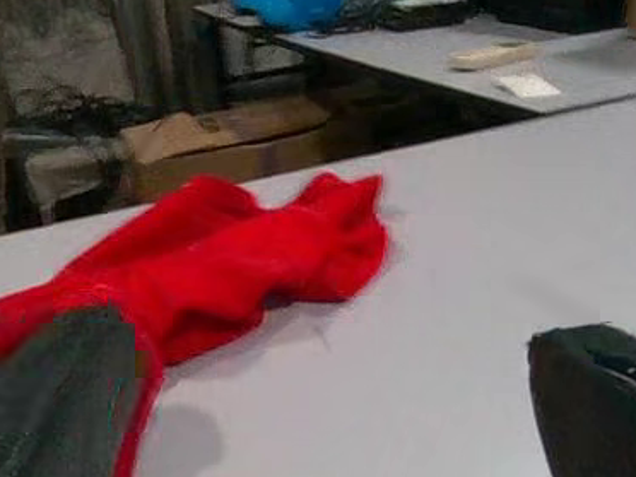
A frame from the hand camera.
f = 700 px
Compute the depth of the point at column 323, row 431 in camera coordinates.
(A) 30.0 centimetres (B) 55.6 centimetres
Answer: A
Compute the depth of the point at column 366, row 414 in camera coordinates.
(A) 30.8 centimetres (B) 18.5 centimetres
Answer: A
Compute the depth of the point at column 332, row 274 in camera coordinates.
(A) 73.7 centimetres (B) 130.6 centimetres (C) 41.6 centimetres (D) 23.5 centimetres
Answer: C
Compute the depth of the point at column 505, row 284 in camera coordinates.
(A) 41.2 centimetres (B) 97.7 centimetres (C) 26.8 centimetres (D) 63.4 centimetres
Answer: A
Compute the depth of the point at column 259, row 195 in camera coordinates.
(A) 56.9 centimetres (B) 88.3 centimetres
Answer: A
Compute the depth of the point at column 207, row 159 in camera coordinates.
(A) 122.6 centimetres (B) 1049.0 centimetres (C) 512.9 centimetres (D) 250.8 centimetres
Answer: A
